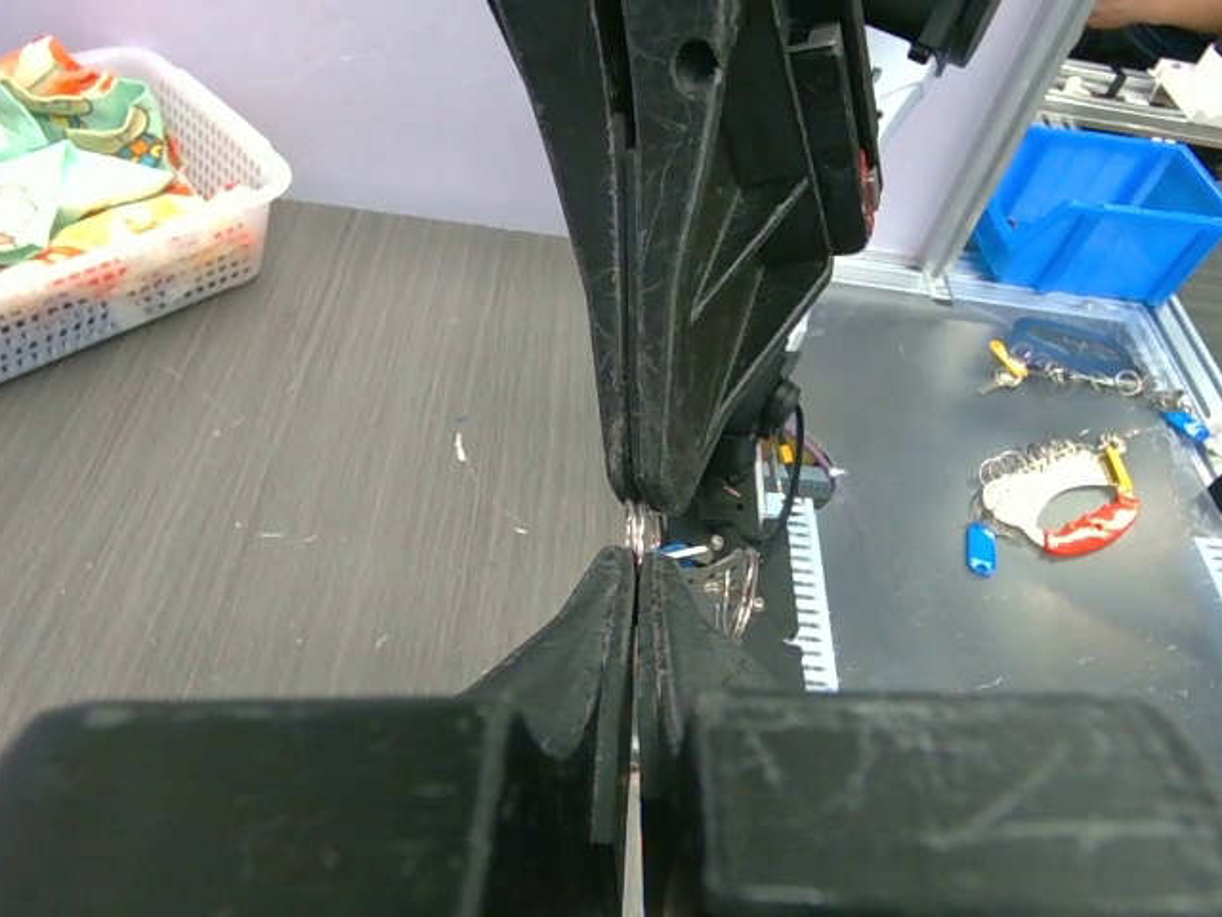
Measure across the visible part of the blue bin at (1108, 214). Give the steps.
True size ≈ 18.2 cm
Opposite edges: (1104, 298), (1125, 138)
Size in the image = √((1125 - 1104)² + (298 - 138)²) = 161 px
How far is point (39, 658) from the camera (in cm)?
49.1
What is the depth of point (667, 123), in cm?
14.6
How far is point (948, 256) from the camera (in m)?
0.87
